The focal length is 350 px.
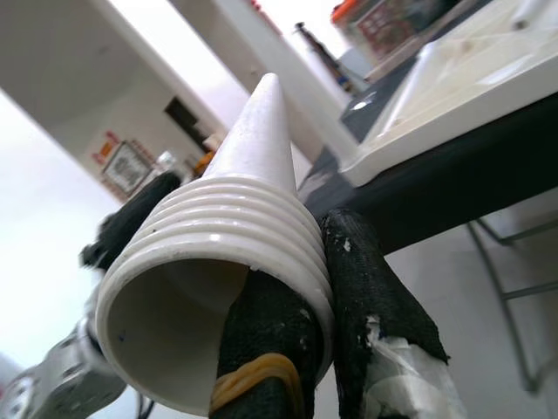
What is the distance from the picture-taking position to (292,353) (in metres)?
0.062

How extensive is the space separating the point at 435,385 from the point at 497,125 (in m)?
0.410

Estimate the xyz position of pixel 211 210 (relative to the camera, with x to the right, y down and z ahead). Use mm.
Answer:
(-13, 1, 68)

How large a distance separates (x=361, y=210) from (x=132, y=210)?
1.129ft

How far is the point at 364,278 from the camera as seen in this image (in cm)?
6.3

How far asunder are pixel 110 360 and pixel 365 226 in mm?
62

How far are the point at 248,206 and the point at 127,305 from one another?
0.112 feet

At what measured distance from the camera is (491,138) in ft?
1.279

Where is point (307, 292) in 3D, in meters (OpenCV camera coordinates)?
(0.005, 0.015, 0.061)

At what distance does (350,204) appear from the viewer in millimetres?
514

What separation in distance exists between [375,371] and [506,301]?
3.518 ft

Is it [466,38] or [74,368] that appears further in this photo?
[466,38]

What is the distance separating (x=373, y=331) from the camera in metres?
0.062

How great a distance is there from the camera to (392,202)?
1.554ft

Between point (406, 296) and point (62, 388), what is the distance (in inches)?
11.27

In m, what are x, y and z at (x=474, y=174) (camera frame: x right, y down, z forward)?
(0.233, -0.036, 0.411)

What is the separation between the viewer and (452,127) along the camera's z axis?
1.368 feet

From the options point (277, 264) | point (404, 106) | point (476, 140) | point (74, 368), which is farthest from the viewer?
point (404, 106)

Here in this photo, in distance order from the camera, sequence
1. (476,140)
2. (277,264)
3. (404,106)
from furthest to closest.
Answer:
(404,106) > (476,140) > (277,264)

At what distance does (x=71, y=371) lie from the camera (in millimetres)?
254

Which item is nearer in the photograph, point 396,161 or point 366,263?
point 366,263

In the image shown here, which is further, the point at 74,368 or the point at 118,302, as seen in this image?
the point at 74,368

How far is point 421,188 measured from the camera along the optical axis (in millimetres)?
448
